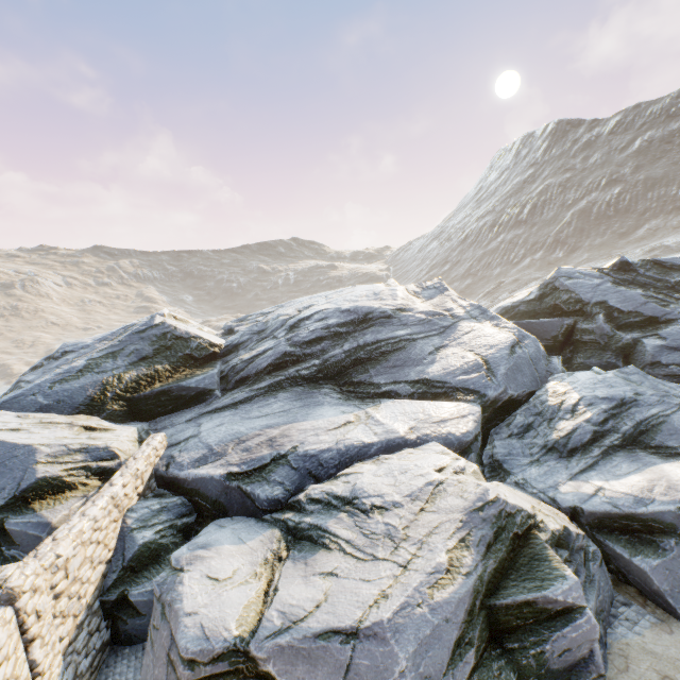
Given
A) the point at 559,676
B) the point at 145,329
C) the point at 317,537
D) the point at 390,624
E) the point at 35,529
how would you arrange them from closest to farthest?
the point at 390,624 < the point at 559,676 < the point at 317,537 < the point at 35,529 < the point at 145,329

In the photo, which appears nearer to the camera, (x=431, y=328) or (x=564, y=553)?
(x=564, y=553)

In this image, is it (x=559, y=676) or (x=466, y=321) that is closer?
(x=559, y=676)

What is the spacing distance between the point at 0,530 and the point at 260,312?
16019mm

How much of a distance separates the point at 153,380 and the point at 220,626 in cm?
1125

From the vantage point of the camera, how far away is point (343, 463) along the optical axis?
28.5 feet

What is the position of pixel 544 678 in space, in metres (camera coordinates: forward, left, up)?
(4.69, -2.82, -4.67)

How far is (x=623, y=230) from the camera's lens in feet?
212

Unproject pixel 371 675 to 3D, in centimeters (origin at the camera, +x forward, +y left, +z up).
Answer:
(400, -37, -394)

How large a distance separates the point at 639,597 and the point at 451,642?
6.21 m

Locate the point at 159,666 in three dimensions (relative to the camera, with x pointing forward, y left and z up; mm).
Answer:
(5441, 2882, -5229)

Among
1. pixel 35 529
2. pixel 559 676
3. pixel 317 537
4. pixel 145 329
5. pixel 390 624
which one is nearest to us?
pixel 390 624

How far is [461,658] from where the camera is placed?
4.22 metres

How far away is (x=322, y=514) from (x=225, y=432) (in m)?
5.10

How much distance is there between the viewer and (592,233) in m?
67.9

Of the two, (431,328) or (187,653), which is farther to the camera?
(431,328)

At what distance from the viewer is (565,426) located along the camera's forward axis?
405 inches

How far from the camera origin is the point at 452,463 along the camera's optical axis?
698 cm

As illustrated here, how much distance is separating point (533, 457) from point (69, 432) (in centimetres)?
1360

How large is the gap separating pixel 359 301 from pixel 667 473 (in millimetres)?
12701

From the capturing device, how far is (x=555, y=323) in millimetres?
16547

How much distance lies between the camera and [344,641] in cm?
426

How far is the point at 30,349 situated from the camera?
78.7 m
